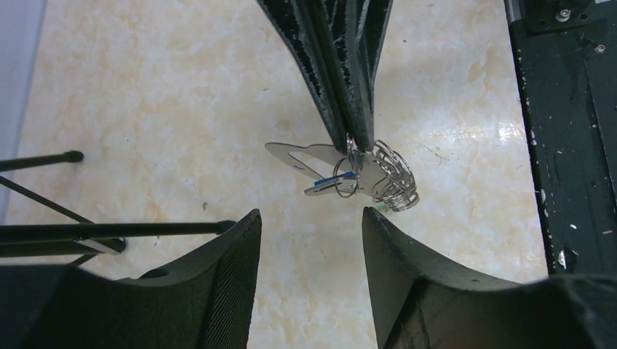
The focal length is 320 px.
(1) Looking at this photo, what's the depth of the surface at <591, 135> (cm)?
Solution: 32.7
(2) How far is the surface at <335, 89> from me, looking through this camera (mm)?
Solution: 105
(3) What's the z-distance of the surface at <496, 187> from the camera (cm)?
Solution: 33.9
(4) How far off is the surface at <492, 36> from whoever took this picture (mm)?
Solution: 374
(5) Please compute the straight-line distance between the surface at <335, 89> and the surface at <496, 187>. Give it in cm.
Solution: 30.5
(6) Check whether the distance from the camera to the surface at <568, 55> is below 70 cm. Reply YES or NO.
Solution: YES
